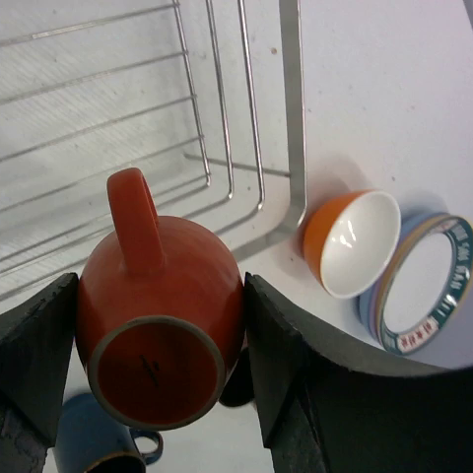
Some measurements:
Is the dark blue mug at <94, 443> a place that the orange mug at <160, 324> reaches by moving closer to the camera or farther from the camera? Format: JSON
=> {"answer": "farther"}
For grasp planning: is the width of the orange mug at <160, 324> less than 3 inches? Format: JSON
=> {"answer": true}
